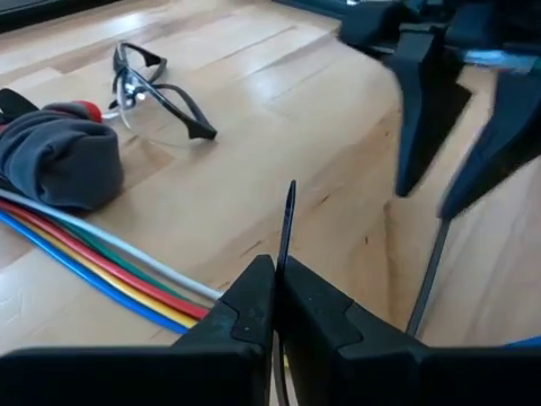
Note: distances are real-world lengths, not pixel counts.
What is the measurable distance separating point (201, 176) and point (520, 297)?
0.672 ft

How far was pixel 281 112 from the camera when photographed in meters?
0.33

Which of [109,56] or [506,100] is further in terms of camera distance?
[109,56]

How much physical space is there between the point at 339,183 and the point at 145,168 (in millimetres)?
140

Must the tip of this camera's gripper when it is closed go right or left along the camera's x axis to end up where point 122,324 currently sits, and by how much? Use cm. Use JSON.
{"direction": "left", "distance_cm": 7.5}

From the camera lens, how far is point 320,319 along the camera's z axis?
0.223 ft

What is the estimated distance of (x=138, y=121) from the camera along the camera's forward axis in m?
0.30

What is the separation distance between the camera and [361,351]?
56 millimetres

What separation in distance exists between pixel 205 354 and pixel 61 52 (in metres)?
0.46

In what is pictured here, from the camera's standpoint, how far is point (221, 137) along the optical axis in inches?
11.55

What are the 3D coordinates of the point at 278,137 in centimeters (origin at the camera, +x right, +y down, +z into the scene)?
(0.6, -5.4, 29.9)

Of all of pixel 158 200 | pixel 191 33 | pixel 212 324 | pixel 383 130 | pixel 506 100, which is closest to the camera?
pixel 212 324

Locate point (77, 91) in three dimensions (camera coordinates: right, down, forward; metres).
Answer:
(-0.182, -0.104, 0.328)

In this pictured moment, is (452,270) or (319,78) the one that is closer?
(452,270)

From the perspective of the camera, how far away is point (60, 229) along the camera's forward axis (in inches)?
8.21

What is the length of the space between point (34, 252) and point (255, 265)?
0.17 meters

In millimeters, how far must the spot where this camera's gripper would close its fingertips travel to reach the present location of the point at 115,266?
123

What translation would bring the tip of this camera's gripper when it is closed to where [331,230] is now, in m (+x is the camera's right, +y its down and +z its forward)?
(0.036, -0.003, 0.122)

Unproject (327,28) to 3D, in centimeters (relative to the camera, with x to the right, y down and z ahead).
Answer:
(7.3, -22.6, 48.1)

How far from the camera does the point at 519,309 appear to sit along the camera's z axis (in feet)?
0.67

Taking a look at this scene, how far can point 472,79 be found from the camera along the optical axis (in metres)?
0.40

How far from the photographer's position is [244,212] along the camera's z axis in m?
0.24

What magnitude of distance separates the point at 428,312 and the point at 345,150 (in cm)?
14.0

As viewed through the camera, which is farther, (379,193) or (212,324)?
(379,193)

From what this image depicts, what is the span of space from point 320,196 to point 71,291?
0.16 metres

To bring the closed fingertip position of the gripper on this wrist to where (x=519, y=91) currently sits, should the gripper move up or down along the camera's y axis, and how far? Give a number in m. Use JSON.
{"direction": "up", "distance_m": 0.071}

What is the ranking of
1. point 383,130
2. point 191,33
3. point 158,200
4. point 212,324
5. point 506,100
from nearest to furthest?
point 212,324 < point 506,100 < point 158,200 < point 383,130 < point 191,33
